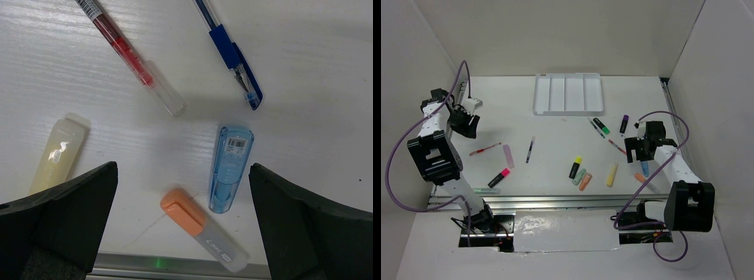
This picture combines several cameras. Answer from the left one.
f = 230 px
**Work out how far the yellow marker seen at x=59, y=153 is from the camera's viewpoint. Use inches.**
7.2 inches.

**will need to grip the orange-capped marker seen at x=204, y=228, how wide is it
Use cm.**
2.5 centimeters.

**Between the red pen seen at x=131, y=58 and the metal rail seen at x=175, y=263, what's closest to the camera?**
The red pen.

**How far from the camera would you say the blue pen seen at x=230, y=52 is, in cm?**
15.8 centimeters.

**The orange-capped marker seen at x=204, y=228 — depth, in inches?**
8.4 inches.

